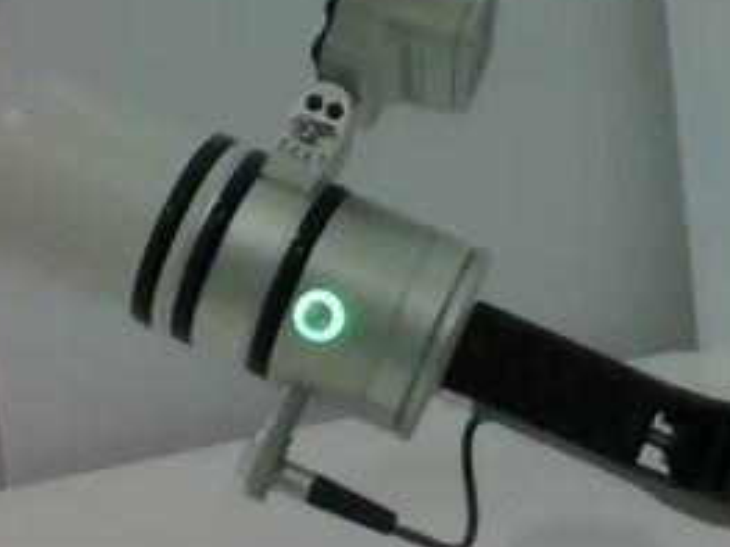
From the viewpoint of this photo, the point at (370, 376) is 0.392 m away.
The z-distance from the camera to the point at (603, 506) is 0.580 m.
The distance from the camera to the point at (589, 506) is 0.581 m.
